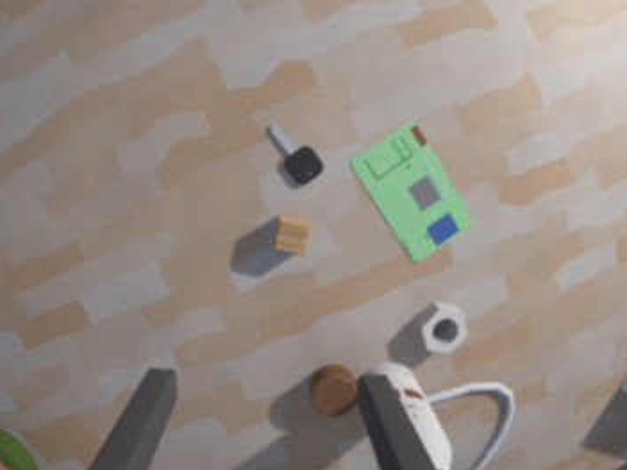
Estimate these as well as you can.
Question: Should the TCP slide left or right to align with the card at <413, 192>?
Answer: Right.

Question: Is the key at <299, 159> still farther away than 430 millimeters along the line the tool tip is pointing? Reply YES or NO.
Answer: NO.

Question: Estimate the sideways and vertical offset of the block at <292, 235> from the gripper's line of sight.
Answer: 14 millimeters to the right; 20 millimeters up.

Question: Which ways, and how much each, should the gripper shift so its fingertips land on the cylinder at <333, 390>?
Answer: 45 millimeters to the right; 92 millimeters down; 179 millimeters forward.

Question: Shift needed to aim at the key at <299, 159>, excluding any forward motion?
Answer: 19 millimeters to the right; 68 millimeters up.

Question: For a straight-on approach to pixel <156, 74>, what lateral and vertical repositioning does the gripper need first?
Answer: 79 millimeters to the left; 130 millimeters up.

